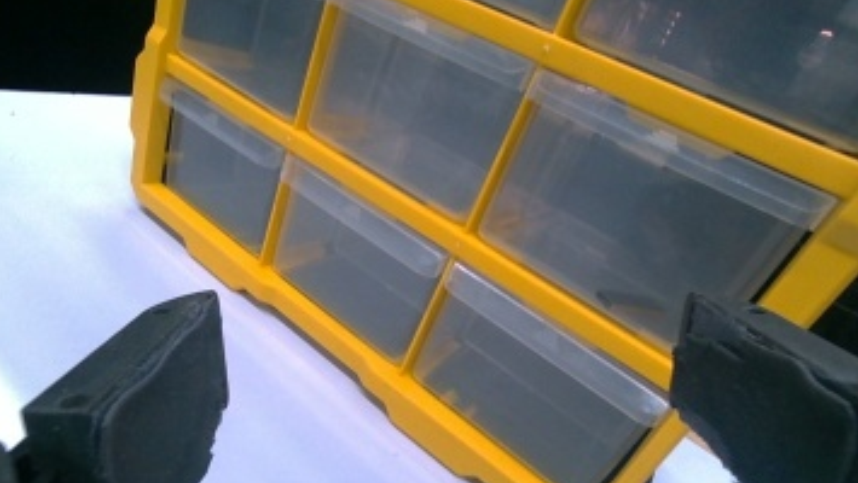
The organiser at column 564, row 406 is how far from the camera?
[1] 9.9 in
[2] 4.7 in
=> 1
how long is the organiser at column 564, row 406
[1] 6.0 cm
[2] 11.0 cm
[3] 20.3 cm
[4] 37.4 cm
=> 2
